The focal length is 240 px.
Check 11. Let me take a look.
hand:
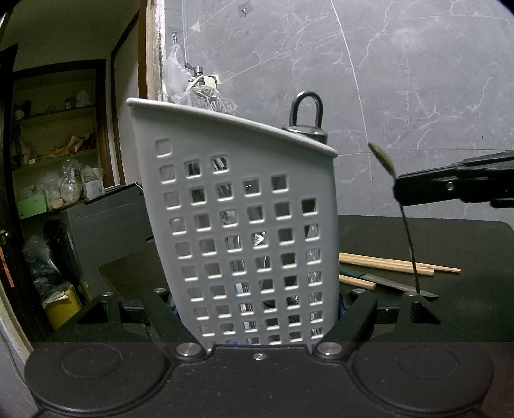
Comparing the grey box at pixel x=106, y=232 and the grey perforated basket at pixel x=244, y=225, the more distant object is the grey box.
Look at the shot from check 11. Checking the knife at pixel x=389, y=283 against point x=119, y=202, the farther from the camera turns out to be point x=119, y=202.
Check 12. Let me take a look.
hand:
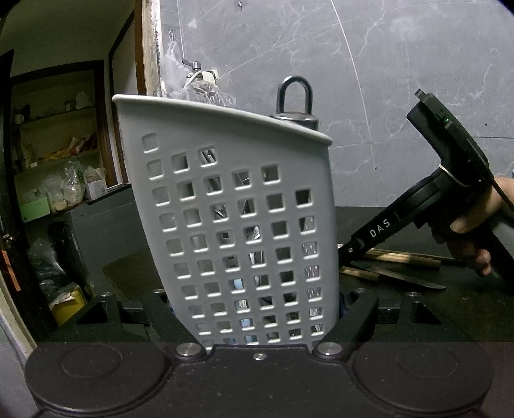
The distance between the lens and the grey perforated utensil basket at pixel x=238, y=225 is 8 centimetres.
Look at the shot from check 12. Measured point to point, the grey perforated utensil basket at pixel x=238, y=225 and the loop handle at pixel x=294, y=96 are 55 centimetres apart.
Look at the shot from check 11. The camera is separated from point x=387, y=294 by 21 centimetres.
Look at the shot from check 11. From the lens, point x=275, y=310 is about 10 centimetres away.
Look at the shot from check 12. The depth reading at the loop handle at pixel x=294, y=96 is 53 centimetres.
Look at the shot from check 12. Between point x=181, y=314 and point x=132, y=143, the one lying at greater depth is point x=181, y=314.
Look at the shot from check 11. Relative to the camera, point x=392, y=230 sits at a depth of 39 centimetres.
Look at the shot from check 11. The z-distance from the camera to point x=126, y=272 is 38 centimetres.
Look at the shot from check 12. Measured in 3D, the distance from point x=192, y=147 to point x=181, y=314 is 7 centimetres.
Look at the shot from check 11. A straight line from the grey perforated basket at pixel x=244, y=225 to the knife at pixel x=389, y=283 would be 21 centimetres long.
